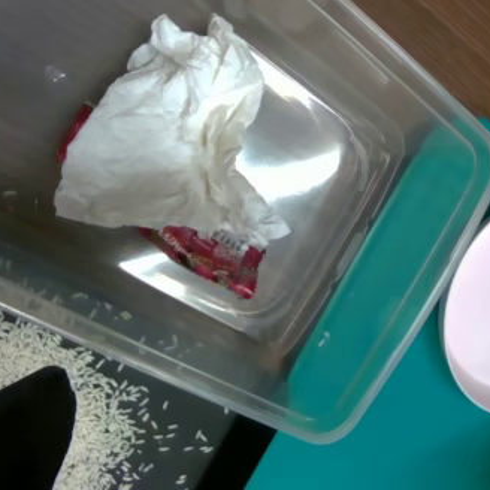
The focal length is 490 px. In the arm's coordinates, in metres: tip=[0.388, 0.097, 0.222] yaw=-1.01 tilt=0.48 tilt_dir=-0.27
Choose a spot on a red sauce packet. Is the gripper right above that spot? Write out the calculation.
Red sauce packet: at (218, 257)
Where the gripper would land: (188, 239)
Offset right in the picture: about 0.017 m
Offset up in the picture: about -0.012 m
Picture right, in the arm's axes = (cos(yaw), sin(yaw)) = (cos(-1.01), sin(-1.01)) = (0.532, -0.847)
Picture up, in the arm's axes = (-sin(yaw), cos(yaw)) = (0.847, 0.532)
Move = offset right * picture right + offset up * picture up = 0.017 * (0.532, -0.847) + (-0.012) * (0.847, 0.532) = (-0.001, -0.021) m
Target = tip + move = (0.388, 0.097) + (-0.001, -0.021) = (0.387, 0.076) m
Distance to move = sqrt((-0.001)^2 + (-0.021)^2) = 0.021 m
Lined up (within 0.02 m)? 0.021 >= 0.02, so no
